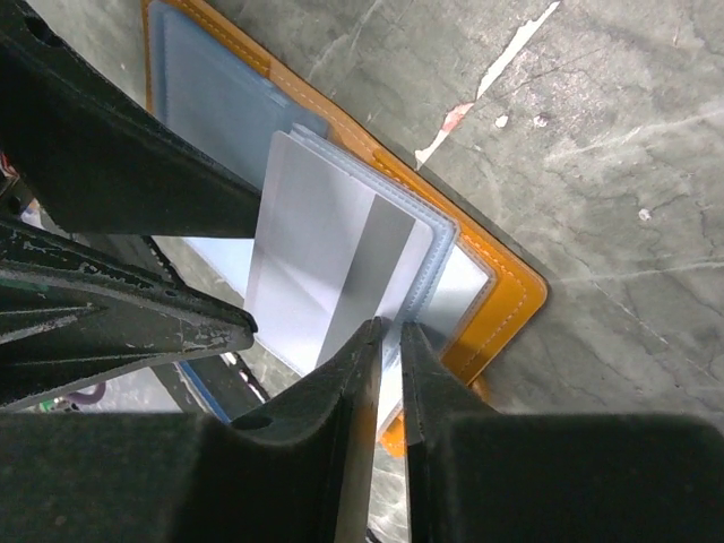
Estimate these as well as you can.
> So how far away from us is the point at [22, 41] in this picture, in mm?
Roughly 131 millimeters.
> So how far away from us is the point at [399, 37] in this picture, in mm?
Roughly 116 millimeters.
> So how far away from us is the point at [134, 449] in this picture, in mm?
Roughly 33 millimeters.
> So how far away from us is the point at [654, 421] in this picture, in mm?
Roughly 31 millimeters.
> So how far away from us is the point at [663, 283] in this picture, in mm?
Roughly 97 millimeters.
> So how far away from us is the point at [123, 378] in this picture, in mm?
Roughly 430 millimeters.
